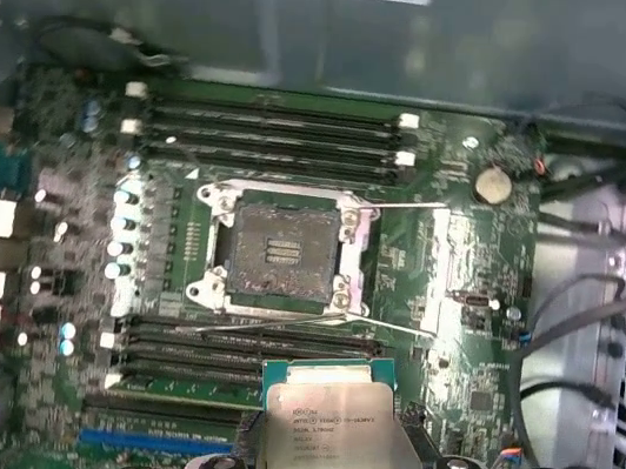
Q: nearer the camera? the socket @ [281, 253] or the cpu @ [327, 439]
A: the cpu
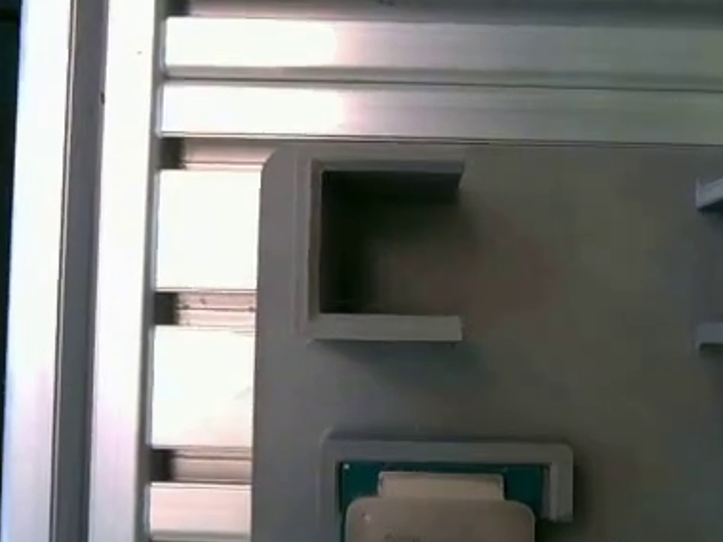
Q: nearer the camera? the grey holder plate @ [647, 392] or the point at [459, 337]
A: the point at [459, 337]
